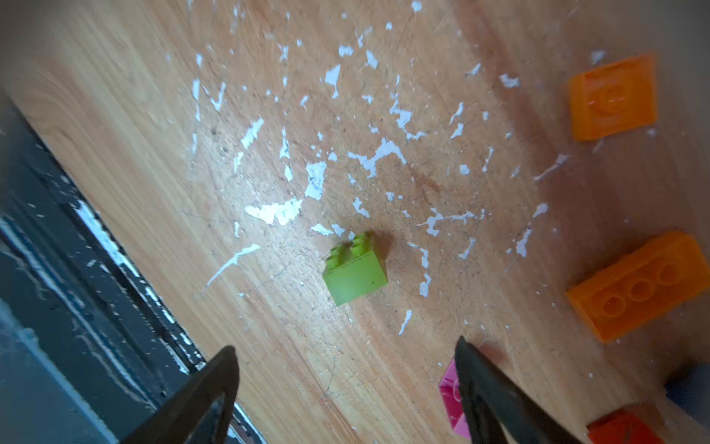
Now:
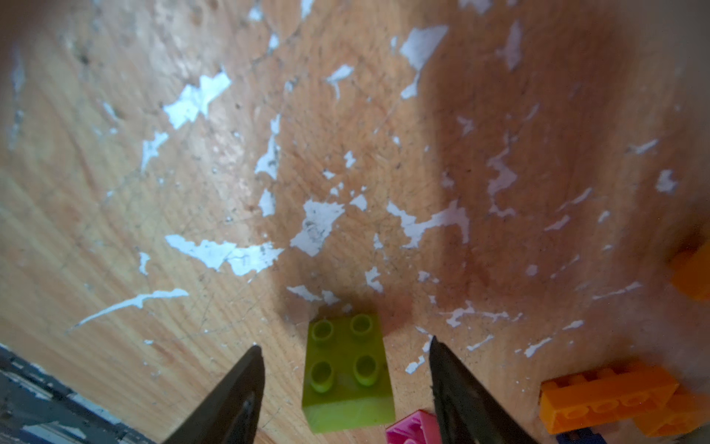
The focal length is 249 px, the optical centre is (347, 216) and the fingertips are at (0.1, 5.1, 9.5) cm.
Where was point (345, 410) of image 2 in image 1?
[348, 272]
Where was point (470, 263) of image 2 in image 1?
[416, 177]
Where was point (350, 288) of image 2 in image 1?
[348, 218]
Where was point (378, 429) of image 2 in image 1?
[429, 383]
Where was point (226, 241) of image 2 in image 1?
[273, 202]
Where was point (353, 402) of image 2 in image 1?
[351, 263]
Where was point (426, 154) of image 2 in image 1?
[355, 119]
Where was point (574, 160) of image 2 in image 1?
[438, 91]
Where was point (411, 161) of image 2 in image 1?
[349, 125]
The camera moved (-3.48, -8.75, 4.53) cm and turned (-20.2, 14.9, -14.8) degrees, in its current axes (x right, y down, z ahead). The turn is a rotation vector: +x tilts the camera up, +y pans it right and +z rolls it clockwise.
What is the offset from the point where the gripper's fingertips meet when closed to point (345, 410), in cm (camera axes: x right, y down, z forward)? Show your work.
Same point in image 1: (348, 272)
Lens distortion: small
Corrected for the turn = (348, 272) rotated by (20.2, -14.9, 14.8) degrees = (279, 174)
Disparity in y = 174 − 410 = -236 px
Pixels from centre = 174 − 216 = -42 px
Depth = (focal length × move down − pixels from centre × move ahead) / disparity = (249 × (-8.75) − (-42) × 4.53) / (-236) = (-2178.75 − (-190.26)) / (-236) = -1988.49 / (-236) = 8.4 cm
Right of the camera ≈ -0.1 cm
Down from the camera ≈ 6.2 cm
Offset = (right, down, depth) − fingertips = (-0.1, 6.2, 8.4) − (0.1, 5.1, 9.5) = (-0.2, 1.1, -1.1) cm
Between the fingers? yes
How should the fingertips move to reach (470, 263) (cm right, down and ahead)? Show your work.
Same point in image 1: (416, 177)
Lens distortion: small
Corrected for the turn = (416, 177) rotated by (20.2, -14.9, 14.8) degrees = (374, 95)
Disparity in y = 95 − 263 = -168 px
Pixels from centre = 95 − 216 = -121 px
Depth = (focal length × move down − pixels from centre × move ahead) / disparity = (249 × (-8.75) − (-121) × 4.53) / (-168) = (-2178.75 − (-548.13)) / (-168) = -1630.62 / (-168) = 9.7 cm
Right of the camera = (x − centre x) × depth / focal length = (470 − 347) × 9.7 / 249 = 4.8 cm
Down from the camera = (y − centre y) × depth / focal length = (263 − 216) × 9.7 / 249 = 1.8 cm
Offset = (right, down, depth) − fingertips = (4.8, 1.8, 9.7) − (0.1, 5.1, 9.5) = (4.7, -3.3, 0.2) cm
Between the fingers? no
